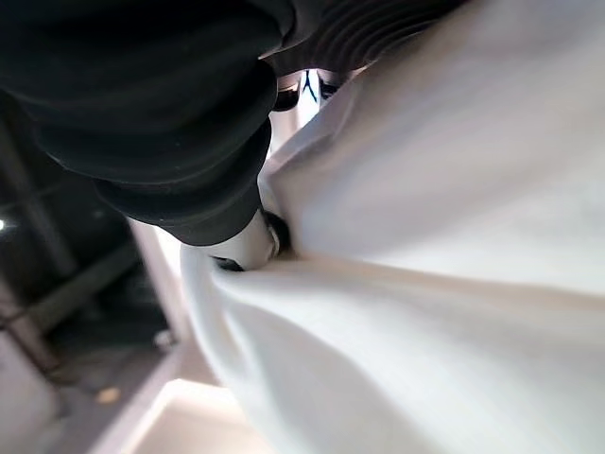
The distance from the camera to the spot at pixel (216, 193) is 6.7 centimeters.
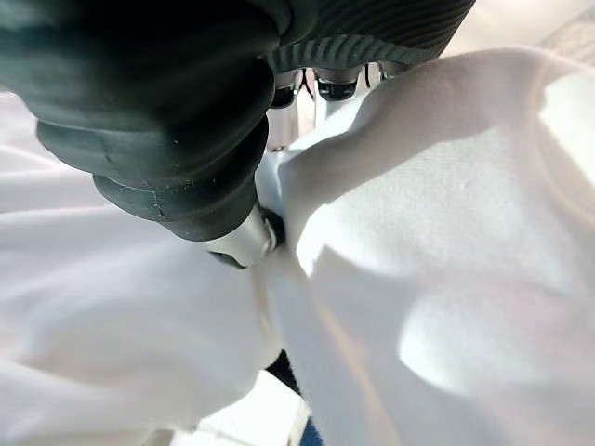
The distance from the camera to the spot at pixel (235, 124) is 6.0 centimeters.
